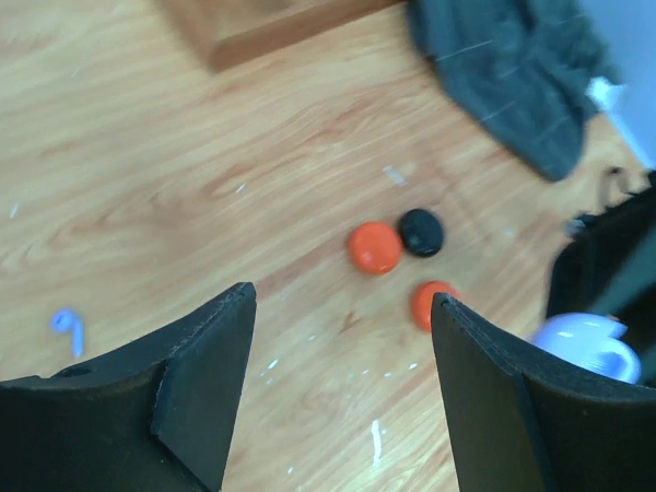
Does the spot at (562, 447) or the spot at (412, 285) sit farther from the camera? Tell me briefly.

Looks like the spot at (412, 285).

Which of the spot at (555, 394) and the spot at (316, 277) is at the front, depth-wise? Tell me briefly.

The spot at (555, 394), I think.

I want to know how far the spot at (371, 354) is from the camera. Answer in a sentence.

Its depth is about 36.8 cm.

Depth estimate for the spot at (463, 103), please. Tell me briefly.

Close to 48.9 cm.

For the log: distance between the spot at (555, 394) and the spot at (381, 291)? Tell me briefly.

Roughly 32.9 cm in a straight line.

